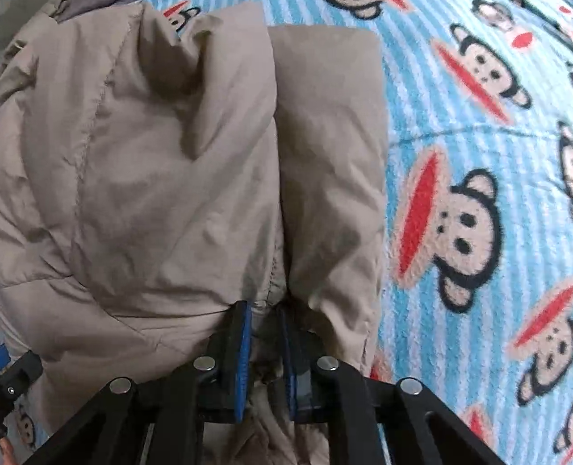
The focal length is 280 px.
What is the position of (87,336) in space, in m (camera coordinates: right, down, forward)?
(-0.079, 0.042, 0.083)

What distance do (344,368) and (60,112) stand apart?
0.146 m

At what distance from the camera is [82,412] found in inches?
1.76

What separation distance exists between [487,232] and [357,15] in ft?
0.602

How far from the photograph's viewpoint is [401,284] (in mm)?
135

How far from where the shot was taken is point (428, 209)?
0.137 metres

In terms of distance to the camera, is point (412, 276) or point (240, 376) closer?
point (240, 376)

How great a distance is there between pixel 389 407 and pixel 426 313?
82 millimetres

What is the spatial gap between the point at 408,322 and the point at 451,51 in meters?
0.190

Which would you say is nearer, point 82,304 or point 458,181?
point 82,304

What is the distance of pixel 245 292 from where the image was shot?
100 mm

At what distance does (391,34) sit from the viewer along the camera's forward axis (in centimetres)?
15.3

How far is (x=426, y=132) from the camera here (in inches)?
5.56

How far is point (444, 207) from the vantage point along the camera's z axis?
0.444 ft

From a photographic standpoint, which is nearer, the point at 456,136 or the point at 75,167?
the point at 75,167

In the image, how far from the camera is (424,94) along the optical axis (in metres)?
0.144

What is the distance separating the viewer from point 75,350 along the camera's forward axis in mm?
84

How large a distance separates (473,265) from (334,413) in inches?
4.62

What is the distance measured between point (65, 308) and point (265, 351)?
0.088 metres

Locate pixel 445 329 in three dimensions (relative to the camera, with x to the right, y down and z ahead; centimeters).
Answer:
(8.8, 5.2, 12.5)

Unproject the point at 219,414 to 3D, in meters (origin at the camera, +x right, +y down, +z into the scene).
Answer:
(-0.016, 0.047, 0.058)
